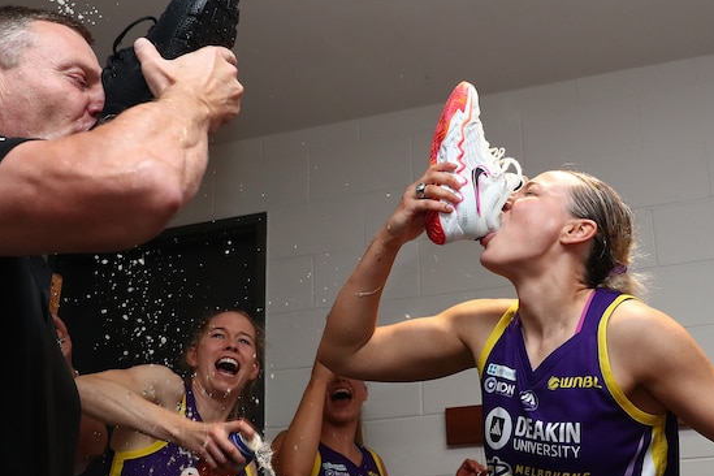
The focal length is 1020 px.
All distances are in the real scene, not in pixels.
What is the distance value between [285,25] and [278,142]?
1031 millimetres

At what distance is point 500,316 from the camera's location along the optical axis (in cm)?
236

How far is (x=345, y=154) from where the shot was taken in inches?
195

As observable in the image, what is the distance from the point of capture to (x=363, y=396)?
423 cm

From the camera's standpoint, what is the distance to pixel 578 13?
4116mm

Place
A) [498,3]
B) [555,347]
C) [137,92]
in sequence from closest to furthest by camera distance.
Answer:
[137,92], [555,347], [498,3]

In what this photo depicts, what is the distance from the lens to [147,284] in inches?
208

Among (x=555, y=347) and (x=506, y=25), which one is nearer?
(x=555, y=347)

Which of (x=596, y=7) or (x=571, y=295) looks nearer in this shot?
(x=571, y=295)

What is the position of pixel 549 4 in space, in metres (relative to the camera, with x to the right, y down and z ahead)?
(0.76, -0.92, 4.05)

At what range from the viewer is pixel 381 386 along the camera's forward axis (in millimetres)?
4571

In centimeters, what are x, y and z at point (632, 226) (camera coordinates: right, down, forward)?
(68, -3, 250)

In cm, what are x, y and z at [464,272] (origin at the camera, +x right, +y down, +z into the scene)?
(48, 15, 452)

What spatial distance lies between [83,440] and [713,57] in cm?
304

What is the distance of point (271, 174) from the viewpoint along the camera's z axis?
5070mm

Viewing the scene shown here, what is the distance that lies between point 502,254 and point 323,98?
260 centimetres

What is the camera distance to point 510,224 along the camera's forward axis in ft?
7.70

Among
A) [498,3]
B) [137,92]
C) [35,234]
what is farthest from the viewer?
[498,3]

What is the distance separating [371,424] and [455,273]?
2.53 feet

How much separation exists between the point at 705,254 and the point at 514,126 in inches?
40.3

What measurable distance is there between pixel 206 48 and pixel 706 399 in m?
1.20

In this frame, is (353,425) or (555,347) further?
(353,425)

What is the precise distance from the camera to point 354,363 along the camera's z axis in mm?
2393
